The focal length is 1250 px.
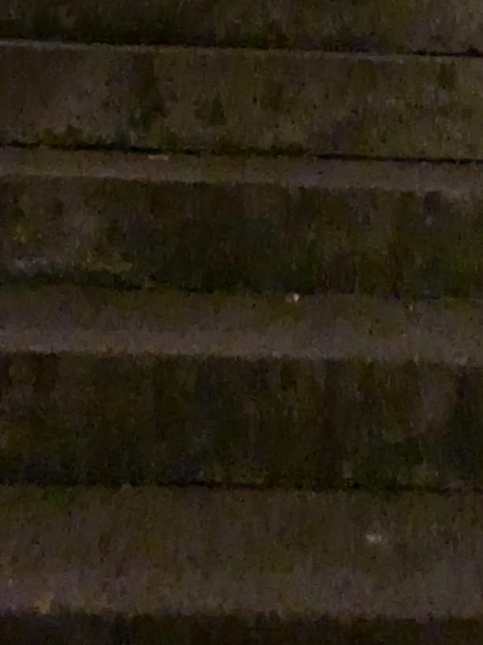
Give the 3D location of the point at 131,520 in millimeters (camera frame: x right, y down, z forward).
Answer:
(-122, 218, 1409)

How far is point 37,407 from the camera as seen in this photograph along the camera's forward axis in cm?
146

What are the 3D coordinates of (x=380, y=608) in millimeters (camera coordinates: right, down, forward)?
(134, 275, 1237)

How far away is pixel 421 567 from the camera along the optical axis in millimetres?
1343

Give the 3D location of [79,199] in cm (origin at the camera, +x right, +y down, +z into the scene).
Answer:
(-23, -17, 173)

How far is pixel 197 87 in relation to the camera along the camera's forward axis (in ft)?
6.77

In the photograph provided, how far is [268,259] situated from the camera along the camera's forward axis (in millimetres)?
1764

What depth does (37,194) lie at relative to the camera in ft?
5.67

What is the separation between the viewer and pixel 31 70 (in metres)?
2.07

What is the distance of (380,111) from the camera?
2044 mm

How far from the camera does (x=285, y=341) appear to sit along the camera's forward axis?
1550 mm

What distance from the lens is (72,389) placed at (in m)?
1.46
